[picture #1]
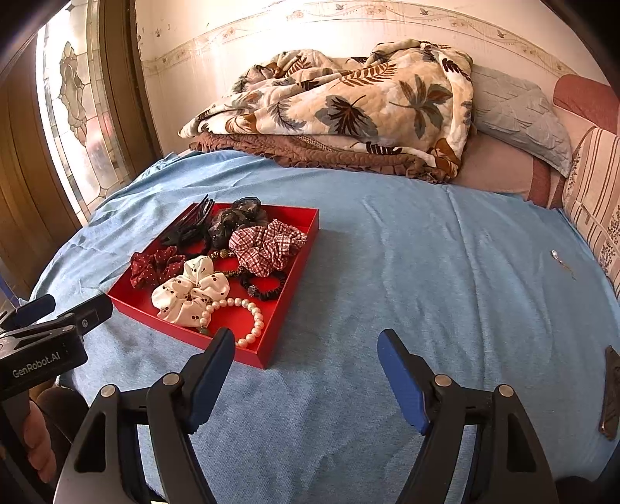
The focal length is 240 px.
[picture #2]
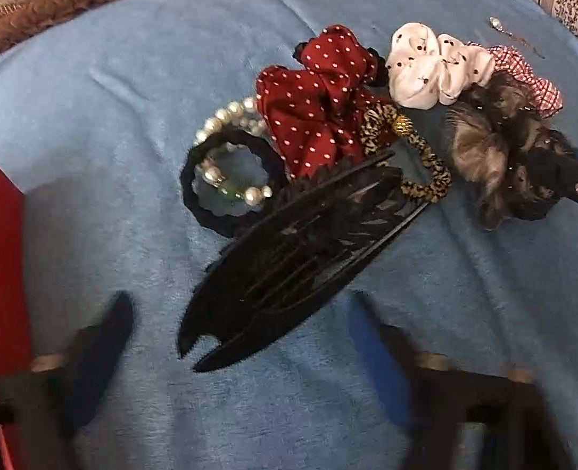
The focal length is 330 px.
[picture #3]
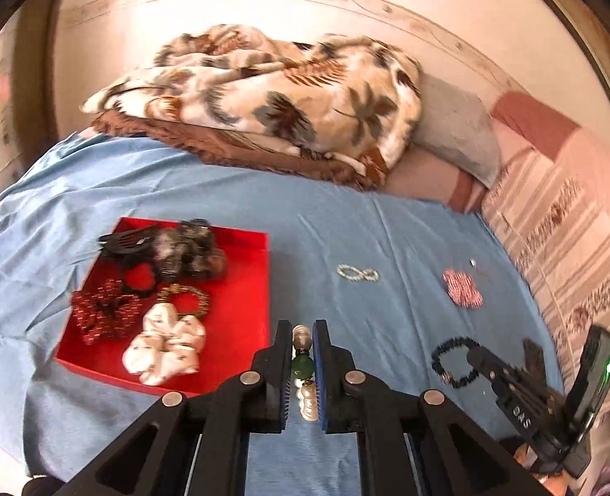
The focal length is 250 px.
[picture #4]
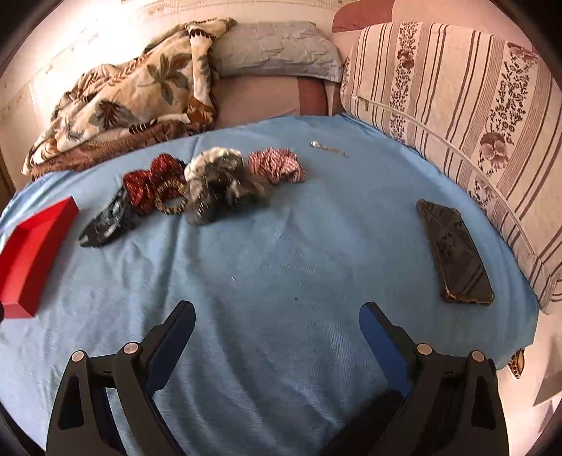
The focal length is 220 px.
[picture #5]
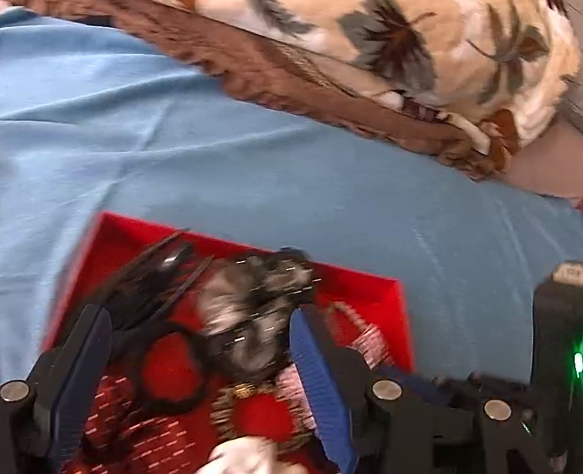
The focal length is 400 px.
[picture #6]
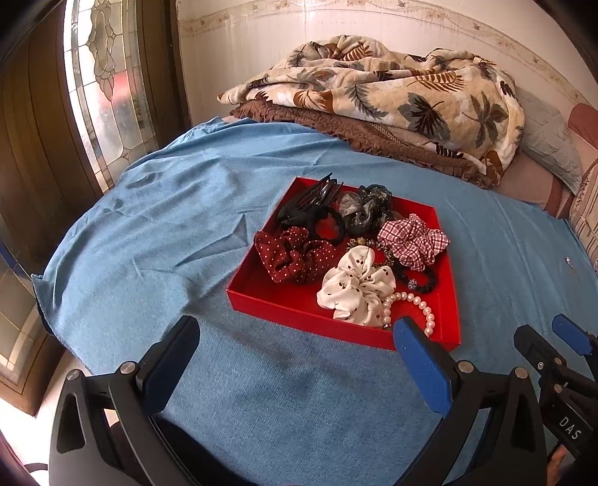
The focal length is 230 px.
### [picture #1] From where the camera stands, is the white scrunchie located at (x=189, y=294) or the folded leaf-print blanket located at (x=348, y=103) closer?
The white scrunchie.

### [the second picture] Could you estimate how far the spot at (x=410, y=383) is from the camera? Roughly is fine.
73 mm or so.

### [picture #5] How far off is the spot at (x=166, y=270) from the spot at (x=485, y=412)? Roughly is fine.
Around 200 mm, point to point.

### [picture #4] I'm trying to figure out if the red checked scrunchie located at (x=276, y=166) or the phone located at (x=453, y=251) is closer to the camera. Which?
It's the phone.

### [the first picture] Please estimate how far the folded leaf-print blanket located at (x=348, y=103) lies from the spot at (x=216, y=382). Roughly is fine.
approx 561 mm

